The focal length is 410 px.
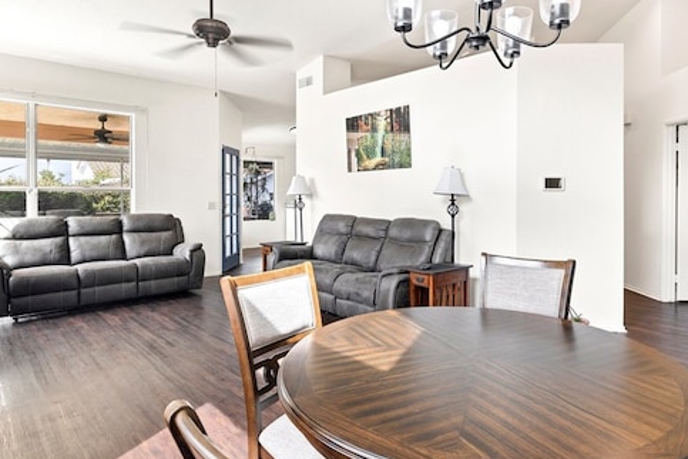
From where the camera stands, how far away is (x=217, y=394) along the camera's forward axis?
8.77 ft

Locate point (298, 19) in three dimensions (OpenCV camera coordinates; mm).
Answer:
(-456, -2182, 4366)

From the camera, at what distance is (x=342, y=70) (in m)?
5.67

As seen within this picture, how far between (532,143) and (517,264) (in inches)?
84.0

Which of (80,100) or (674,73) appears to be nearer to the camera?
(674,73)

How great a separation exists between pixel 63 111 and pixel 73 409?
182 inches

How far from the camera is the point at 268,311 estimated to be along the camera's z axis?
157 centimetres

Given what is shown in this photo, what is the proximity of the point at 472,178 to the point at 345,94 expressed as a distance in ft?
6.98

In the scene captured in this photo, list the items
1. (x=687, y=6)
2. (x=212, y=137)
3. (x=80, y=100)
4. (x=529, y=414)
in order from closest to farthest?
(x=529, y=414)
(x=687, y=6)
(x=80, y=100)
(x=212, y=137)

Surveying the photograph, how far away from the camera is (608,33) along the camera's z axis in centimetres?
535

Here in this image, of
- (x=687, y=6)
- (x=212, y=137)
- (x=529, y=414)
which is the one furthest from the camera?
(x=212, y=137)

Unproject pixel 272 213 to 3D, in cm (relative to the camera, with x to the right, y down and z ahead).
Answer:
(-183, -43, 1111)

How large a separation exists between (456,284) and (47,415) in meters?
2.96

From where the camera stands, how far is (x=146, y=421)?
2.38 m

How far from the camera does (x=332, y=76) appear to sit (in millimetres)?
5581

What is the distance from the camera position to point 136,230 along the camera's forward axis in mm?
5591

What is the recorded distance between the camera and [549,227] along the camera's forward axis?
143 inches

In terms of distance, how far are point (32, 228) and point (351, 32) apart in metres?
4.24

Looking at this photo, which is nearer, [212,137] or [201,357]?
[201,357]

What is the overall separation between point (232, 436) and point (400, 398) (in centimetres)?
153

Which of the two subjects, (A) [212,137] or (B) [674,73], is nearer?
(B) [674,73]

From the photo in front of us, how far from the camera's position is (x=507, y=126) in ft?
12.2

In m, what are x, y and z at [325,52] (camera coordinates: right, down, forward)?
(-0.22, -2.26, 5.34)
